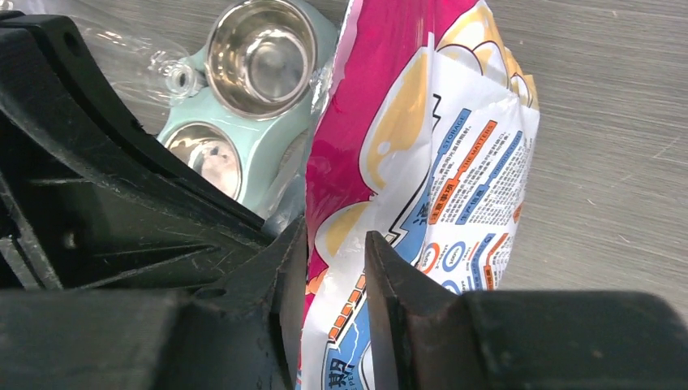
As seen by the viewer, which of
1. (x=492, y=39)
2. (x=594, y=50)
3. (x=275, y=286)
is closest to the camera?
(x=275, y=286)

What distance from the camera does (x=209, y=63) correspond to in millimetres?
393

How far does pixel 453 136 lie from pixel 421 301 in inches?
4.62

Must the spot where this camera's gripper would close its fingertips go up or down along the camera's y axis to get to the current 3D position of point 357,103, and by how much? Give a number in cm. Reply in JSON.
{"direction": "up", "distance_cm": 4.9}

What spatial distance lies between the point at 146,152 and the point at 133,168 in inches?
0.51

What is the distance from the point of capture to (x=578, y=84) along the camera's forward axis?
1.151 feet

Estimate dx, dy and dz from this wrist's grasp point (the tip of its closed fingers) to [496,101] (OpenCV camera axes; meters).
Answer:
(0.081, -0.065, 0.031)

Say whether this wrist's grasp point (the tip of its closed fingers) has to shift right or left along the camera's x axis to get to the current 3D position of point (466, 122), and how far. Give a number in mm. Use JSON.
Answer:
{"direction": "right", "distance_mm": 62}

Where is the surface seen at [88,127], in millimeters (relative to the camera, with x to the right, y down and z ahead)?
(-77, -21, 103)

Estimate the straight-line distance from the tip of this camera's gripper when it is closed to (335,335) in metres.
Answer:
0.054

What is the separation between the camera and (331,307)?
16.1 cm

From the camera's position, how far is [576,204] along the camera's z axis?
361 millimetres

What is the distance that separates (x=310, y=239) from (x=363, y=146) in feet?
0.132

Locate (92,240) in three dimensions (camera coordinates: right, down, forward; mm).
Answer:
(-89, 16, 122)

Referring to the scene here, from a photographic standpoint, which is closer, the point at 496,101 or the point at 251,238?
the point at 251,238

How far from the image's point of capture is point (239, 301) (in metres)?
0.073

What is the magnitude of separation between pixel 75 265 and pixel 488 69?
0.184 metres

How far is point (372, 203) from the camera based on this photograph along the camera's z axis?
14.4 cm

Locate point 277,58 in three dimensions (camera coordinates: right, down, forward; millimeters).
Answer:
(-81, -162, 414)

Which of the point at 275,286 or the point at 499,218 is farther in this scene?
the point at 499,218

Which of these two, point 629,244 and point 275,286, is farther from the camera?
point 629,244

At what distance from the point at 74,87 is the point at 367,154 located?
0.315 ft

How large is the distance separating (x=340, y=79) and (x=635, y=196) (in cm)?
37.5

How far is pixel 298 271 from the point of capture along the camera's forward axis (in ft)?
0.372

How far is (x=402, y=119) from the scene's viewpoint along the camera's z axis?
0.132 m

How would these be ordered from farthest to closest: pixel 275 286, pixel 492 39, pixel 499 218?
pixel 499 218 → pixel 492 39 → pixel 275 286

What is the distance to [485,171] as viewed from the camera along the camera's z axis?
0.210 metres
